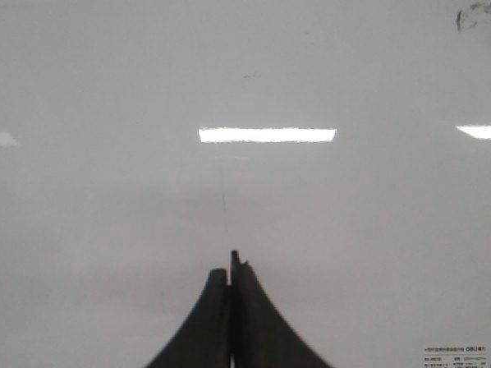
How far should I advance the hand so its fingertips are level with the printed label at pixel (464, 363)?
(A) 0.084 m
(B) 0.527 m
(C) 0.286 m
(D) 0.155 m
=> D
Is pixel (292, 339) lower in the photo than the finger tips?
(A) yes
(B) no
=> A
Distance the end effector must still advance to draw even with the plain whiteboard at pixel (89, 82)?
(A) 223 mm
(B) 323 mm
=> A
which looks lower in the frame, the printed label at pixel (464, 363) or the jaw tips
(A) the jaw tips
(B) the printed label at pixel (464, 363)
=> B
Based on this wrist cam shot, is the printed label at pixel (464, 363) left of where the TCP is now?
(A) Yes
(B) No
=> B
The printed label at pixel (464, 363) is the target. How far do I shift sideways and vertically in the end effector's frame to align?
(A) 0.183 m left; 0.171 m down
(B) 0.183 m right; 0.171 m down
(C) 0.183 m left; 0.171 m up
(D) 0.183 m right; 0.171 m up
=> B
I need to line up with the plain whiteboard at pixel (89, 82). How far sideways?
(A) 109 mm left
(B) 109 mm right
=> A
